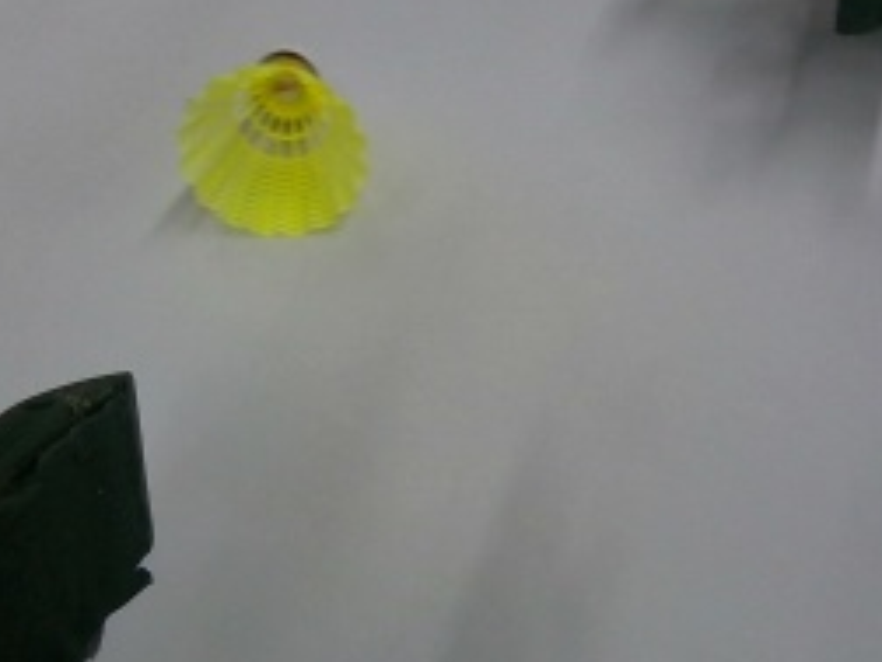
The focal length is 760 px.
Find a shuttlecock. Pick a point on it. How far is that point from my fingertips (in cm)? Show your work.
Where the fingertips would meet: at (513, 429), depth ≈ 11.4 cm
Shuttlecock: at (274, 152), depth ≈ 27.0 cm
Forward = object depth - fingertip depth = 27.0 - 11.4 = 15.6 cm
Right of the fingertips ≈ -7.2 cm
Down from the fingertips ≈ -8.8 cm
Straight-line distance = √(forward² + right² + down²) = √(15.6² + (-7.2)² + (-8.8)²) = 19.3 cm
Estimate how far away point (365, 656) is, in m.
0.210
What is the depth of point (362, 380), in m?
0.254
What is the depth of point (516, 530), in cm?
23.0
